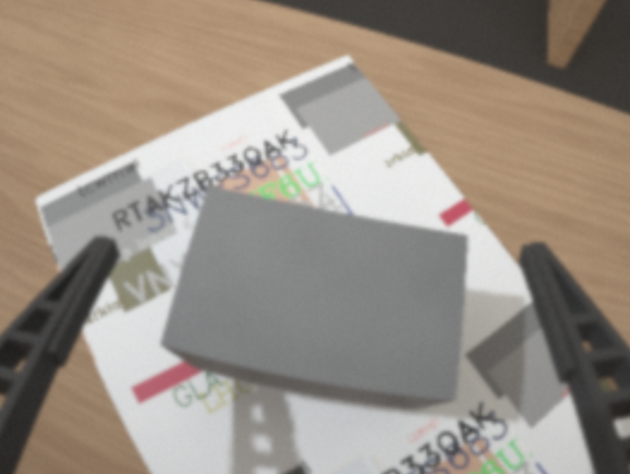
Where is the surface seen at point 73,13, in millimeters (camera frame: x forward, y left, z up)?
(221, 127, 107)

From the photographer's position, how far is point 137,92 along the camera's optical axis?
20.4 cm

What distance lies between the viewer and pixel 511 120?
0.207 meters

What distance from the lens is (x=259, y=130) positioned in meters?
0.178

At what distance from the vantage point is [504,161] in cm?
19.9

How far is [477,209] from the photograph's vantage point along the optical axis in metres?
0.190

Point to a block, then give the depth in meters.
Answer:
(319, 302), 0.112 meters

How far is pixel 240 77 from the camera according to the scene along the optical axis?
0.685ft

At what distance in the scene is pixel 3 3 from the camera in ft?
0.730

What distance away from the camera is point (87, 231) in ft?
0.526

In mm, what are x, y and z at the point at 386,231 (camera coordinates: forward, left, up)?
(119, -17, 1)

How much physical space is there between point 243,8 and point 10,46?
0.122 m
